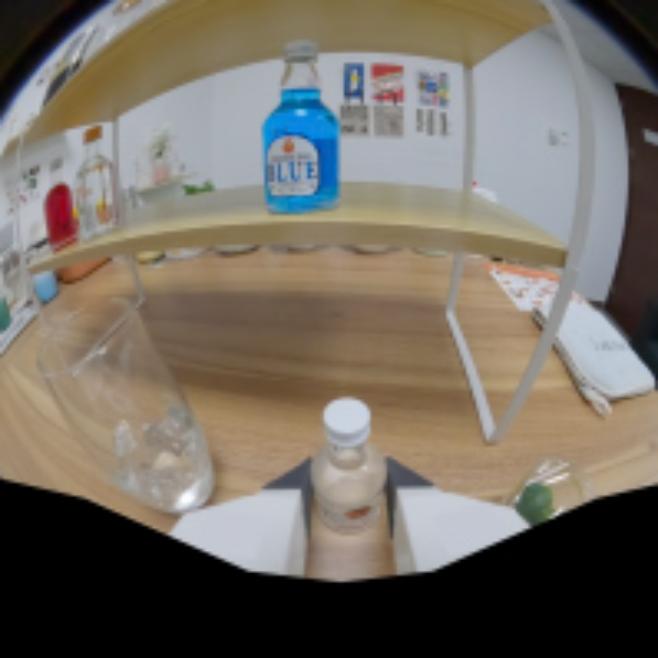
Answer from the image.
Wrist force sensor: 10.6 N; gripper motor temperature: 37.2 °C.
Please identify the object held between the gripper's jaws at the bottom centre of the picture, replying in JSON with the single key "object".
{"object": "bottle"}
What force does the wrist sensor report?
10.6 N
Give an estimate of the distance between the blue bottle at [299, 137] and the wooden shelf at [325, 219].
1.7 in.
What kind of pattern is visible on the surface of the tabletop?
The tabletop has a wood-grain pattern.
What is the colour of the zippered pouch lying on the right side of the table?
The pouch is white.
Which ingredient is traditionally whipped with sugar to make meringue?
Egg whites
